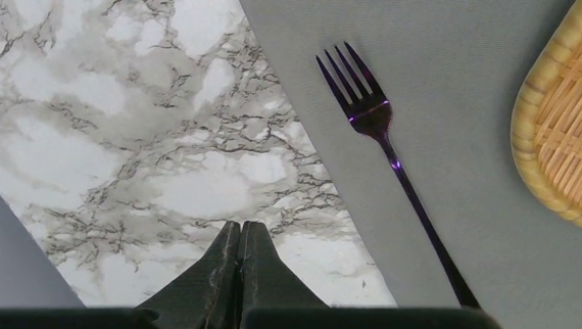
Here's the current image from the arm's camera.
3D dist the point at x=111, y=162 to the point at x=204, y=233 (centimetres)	8.8
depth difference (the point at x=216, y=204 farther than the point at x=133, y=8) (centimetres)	5.1
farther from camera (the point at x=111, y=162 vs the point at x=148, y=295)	point at x=148, y=295
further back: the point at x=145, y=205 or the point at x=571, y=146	point at x=145, y=205
